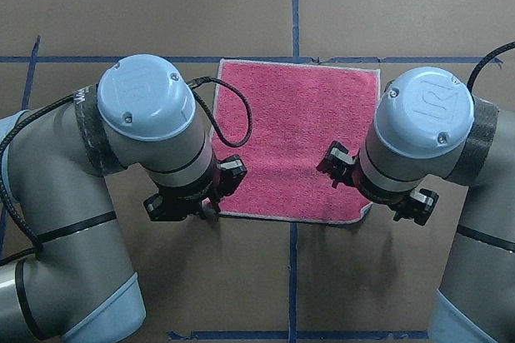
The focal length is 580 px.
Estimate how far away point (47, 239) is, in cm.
50.2
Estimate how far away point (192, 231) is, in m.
0.804
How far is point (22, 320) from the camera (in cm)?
49.1
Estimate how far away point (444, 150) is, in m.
0.489
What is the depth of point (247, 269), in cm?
78.5
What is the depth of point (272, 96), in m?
0.871
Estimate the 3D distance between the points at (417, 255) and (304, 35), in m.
0.373
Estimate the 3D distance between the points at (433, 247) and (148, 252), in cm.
38.9
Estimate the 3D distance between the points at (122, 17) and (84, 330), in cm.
56.2
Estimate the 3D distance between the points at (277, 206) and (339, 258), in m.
0.113
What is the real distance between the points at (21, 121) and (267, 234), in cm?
37.9
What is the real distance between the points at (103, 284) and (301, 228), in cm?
33.9
